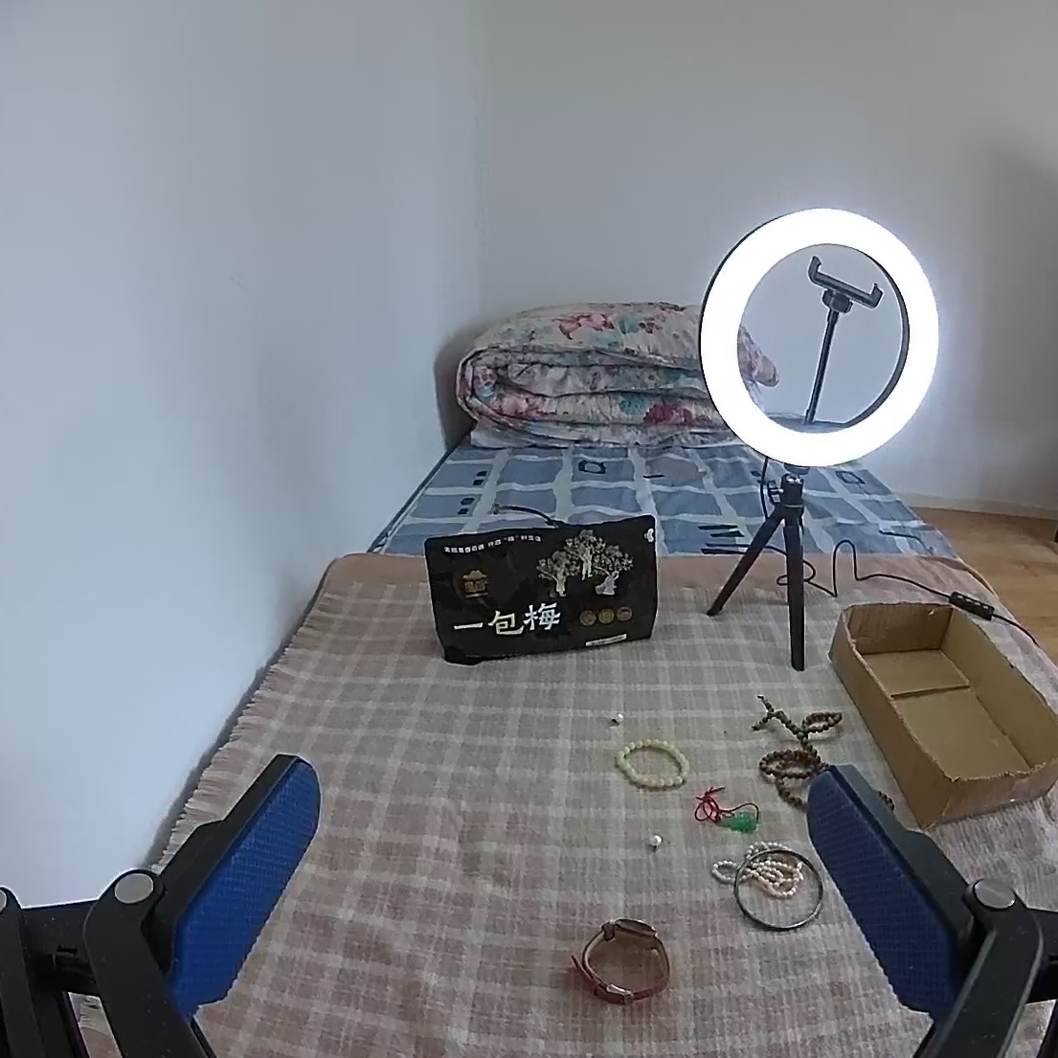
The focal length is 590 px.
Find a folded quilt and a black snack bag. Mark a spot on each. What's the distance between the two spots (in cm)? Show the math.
Folded quilt: pixel (585, 376), depth ≈ 128.7 cm
Black snack bag: pixel (542, 587), depth ≈ 60.7 cm
Difference in the image plane ≈ 50.0 cm
Depth difference = 128.7 - 60.7 = 68.0 cm
Distance = √(difference in the image plane² + depth difference²) = √(50.0² + 68.0²) = 84.4 cm
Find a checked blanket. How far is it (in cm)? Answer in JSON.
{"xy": [461, 855], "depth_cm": 41.5}
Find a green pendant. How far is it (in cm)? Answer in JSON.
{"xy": [742, 821], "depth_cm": 42.7}
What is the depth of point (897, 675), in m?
0.563
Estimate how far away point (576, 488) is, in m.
1.109
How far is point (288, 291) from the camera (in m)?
0.611
